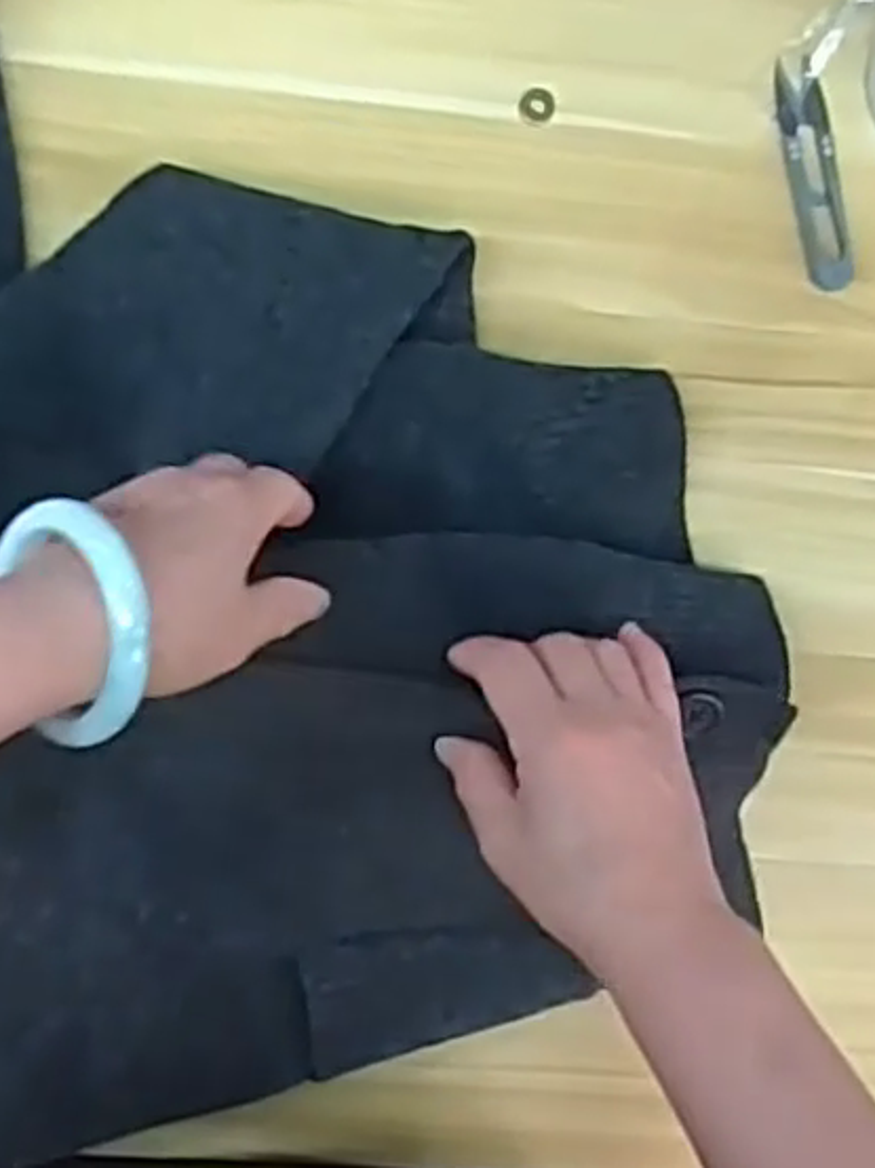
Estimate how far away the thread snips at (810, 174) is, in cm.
54.4
